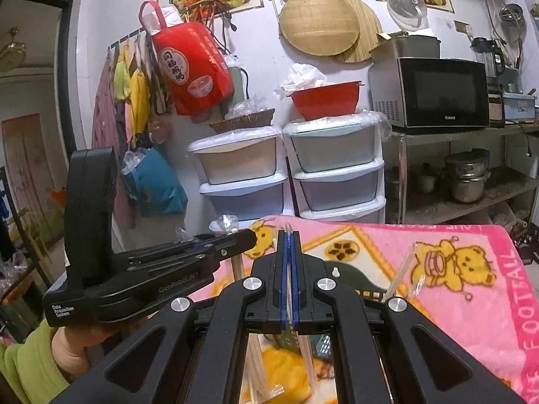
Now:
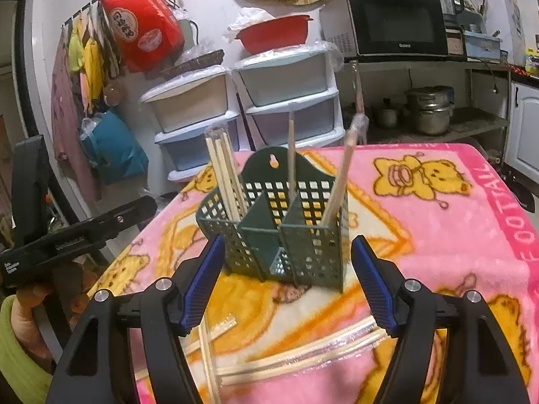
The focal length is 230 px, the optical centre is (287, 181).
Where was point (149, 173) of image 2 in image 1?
[187, 212]
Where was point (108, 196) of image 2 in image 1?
[142, 228]
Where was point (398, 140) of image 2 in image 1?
[434, 208]
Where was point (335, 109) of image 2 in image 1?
[379, 178]
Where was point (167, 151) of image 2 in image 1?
[210, 199]
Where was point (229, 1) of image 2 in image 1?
[280, 52]
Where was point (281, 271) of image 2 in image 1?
[325, 351]
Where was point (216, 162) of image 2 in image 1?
hidden
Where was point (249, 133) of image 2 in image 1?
[294, 196]
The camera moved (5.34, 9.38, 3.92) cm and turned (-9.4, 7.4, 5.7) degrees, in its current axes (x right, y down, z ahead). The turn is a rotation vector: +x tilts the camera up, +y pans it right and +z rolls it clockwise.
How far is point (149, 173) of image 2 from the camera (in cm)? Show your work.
Same point in image 1: (187, 212)
Lens distortion: too large to triangulate
Estimated depth ≈ 110.5 cm
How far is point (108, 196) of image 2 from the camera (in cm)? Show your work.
Same point in image 1: (142, 228)
Lens distortion: too large to triangulate
Estimated depth ≈ 105.1 cm
